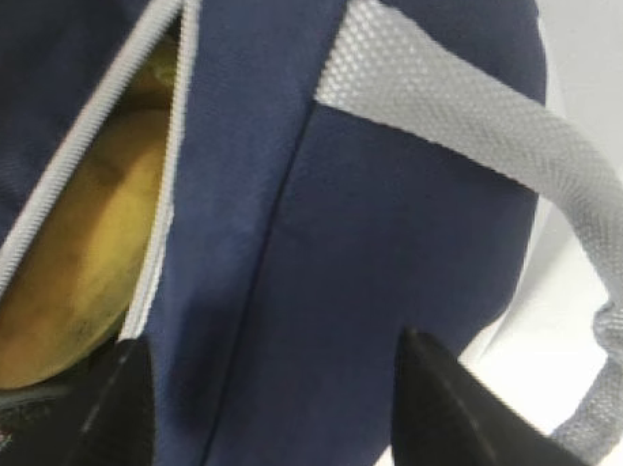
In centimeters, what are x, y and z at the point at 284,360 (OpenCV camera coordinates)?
(-0.5, 2.6, 13.3)

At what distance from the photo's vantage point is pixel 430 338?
0.12m

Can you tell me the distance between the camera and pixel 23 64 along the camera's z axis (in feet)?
0.58

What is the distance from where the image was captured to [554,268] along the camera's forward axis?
27.5 cm

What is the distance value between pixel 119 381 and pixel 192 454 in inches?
1.46

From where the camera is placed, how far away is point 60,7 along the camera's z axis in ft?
0.57

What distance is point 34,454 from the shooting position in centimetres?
7.9

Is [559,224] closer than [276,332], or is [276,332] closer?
[276,332]

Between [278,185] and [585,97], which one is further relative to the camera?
[585,97]

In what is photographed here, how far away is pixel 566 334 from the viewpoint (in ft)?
0.90

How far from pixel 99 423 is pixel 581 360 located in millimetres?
229

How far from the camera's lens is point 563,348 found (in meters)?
0.27

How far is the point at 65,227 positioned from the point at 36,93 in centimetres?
4.1

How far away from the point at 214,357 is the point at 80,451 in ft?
0.15

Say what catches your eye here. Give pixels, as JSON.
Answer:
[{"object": "grey handle", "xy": [491, 146]}]

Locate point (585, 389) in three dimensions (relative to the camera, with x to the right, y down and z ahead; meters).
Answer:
(0.108, 0.062, 0.272)

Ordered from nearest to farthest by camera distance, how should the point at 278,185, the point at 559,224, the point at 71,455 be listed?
the point at 71,455
the point at 278,185
the point at 559,224

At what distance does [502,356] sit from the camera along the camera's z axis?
0.935 ft
